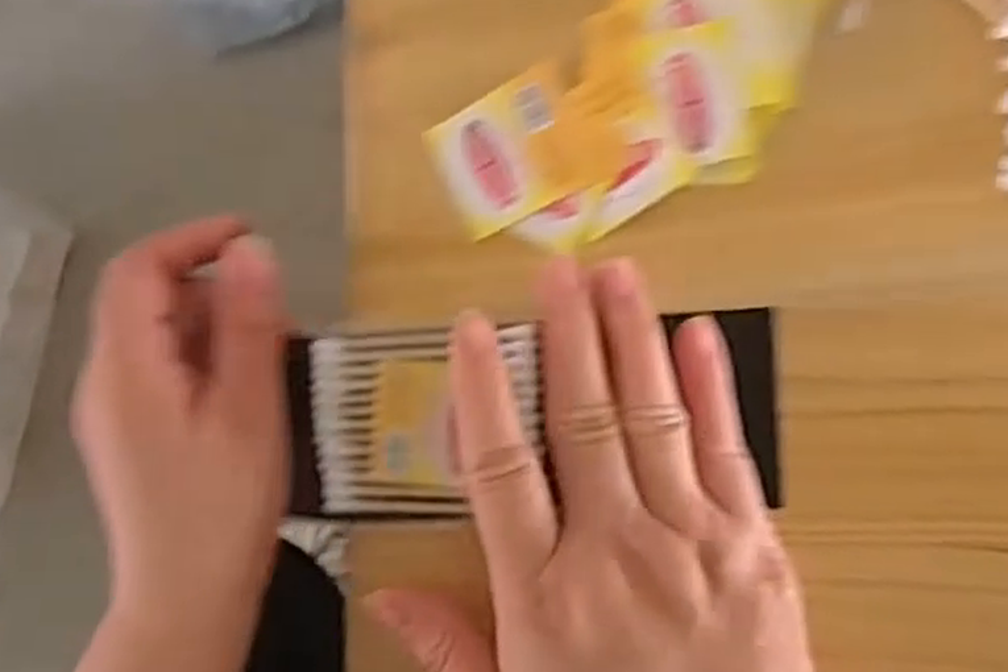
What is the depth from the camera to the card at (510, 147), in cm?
31.2
